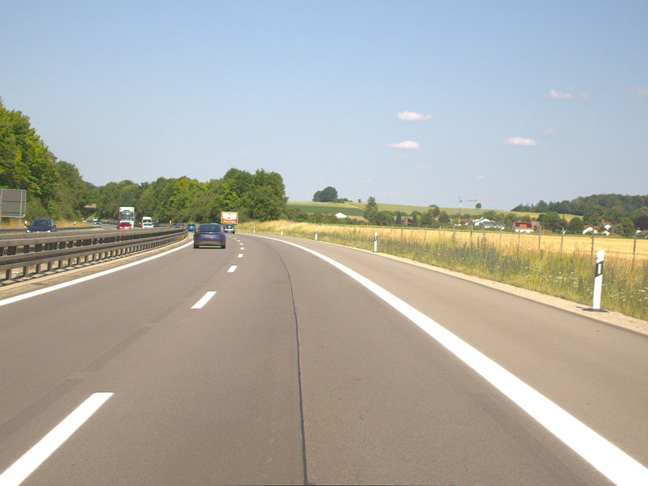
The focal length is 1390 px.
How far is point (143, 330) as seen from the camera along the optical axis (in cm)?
1881

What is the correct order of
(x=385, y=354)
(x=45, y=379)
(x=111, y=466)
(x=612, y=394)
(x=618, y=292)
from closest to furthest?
1. (x=111, y=466)
2. (x=612, y=394)
3. (x=45, y=379)
4. (x=385, y=354)
5. (x=618, y=292)

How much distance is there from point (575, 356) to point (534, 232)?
3520cm

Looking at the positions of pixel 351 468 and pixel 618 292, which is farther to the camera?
pixel 618 292

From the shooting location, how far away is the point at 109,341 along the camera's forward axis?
1723 cm

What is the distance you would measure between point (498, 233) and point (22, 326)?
127 ft

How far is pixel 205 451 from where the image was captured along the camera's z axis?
9163 millimetres

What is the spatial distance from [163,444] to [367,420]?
1.82 m

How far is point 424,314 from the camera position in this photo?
2207 centimetres

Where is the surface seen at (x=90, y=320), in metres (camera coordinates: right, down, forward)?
(-3.45, 1.14, 20.51)

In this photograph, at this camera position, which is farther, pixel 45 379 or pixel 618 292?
pixel 618 292

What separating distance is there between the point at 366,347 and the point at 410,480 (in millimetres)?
8326

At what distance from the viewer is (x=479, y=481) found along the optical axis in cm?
818

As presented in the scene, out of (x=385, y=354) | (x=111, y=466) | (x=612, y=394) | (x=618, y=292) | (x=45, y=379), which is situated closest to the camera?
(x=111, y=466)

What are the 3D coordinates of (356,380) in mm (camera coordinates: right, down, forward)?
(309, 1292, 13157)

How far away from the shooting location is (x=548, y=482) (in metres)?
8.16

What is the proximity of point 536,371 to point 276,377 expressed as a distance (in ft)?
8.88

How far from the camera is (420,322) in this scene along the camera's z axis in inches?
806

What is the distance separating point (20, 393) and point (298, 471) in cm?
437

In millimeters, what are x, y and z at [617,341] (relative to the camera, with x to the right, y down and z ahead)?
(3734, 1245, 17686)

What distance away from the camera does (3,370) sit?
1384cm

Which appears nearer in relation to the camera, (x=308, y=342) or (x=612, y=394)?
(x=612, y=394)

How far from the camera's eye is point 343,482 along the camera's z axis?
8046 millimetres
